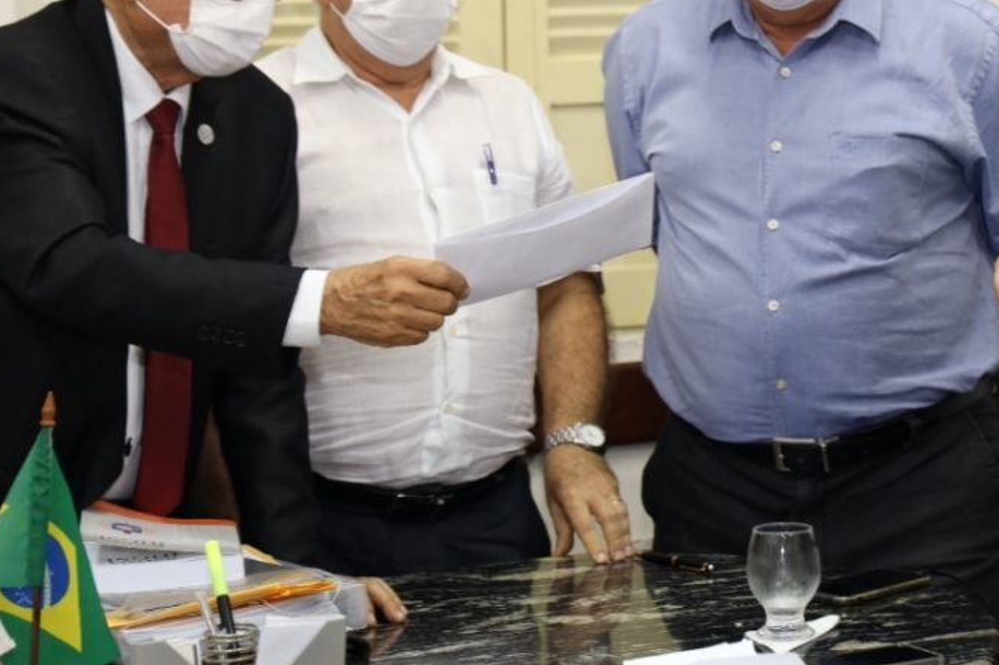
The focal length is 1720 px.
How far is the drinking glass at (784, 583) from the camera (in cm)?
179.1
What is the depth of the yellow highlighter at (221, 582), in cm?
161.1
